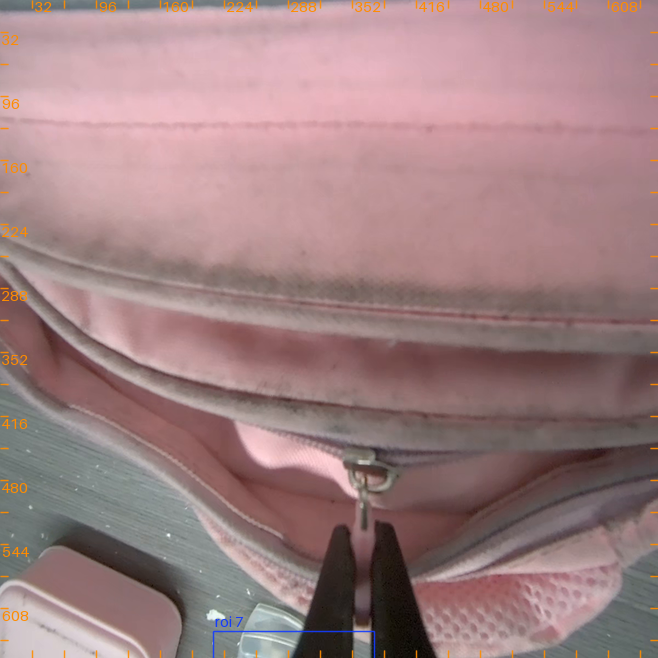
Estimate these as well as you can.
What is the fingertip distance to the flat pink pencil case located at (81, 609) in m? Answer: 0.177 metres
